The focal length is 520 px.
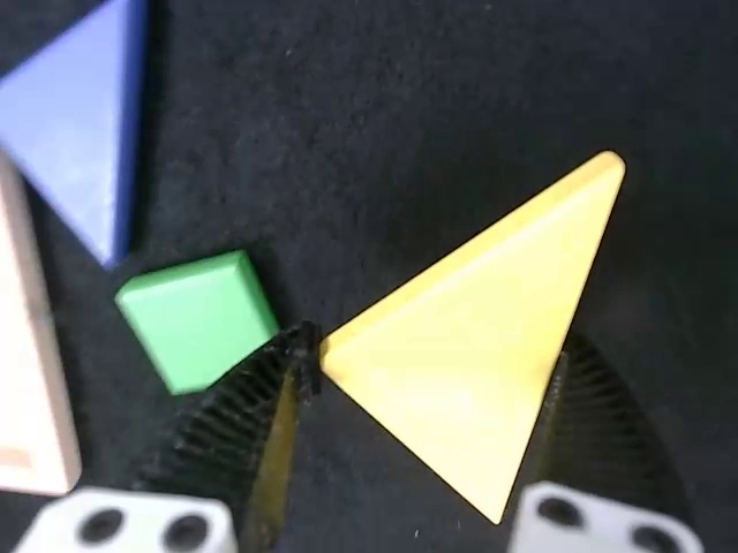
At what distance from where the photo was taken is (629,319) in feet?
0.469

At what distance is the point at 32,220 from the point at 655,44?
0.503ft

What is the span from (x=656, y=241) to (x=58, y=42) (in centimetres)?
14.5

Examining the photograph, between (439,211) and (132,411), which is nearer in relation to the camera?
(439,211)

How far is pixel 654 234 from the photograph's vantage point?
0.432 ft

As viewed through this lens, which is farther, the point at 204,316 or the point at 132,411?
the point at 132,411

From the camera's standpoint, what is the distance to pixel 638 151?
0.122m

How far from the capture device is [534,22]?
0.111 meters

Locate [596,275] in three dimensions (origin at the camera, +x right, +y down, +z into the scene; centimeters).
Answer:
(6.1, 0.2, 13.8)

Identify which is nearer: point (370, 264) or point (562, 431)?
point (562, 431)

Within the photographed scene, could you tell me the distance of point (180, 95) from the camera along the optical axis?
4.70 inches

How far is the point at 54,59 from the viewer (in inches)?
4.32

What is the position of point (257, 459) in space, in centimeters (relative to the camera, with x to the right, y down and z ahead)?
(-1.7, 3.2, 8.7)

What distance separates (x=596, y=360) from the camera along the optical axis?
0.114 m

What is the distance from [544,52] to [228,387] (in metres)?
0.096

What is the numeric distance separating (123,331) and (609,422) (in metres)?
0.125

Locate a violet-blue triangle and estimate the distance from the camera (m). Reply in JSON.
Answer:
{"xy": [75, 115], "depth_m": 0.115}

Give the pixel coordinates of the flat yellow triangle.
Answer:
(484, 347)

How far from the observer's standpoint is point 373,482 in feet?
0.569
